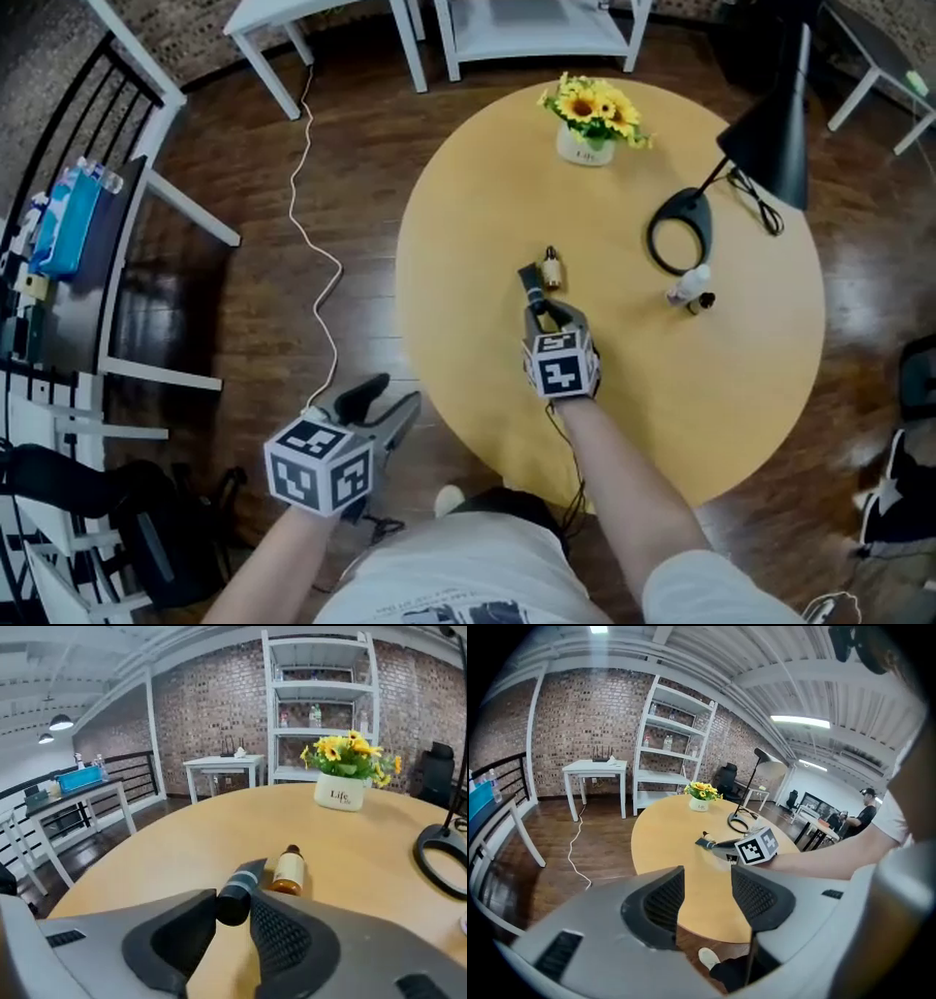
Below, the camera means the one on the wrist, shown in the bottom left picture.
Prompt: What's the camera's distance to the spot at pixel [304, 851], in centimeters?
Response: 21.9

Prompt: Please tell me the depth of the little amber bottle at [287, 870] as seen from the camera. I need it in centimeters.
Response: 15.3

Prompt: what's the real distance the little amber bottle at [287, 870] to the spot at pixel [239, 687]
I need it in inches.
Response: 95.3

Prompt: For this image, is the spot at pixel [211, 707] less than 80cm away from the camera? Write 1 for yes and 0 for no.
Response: 0

